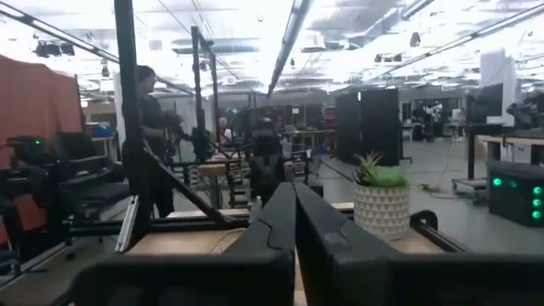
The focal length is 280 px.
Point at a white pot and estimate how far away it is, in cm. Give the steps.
Location: (380, 203)
Edge pixels: (355, 211), (409, 215)
Apparent size = √((409 - 355)² + (215 - 211)²) = 54 px
Actual size ≈ 12.3 cm
Depth = focal length × actual size / apparent size = 280 × 12.3 / 54 = 63.8 cm
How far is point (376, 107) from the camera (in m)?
5.38
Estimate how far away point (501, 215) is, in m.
3.09
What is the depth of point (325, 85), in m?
5.34
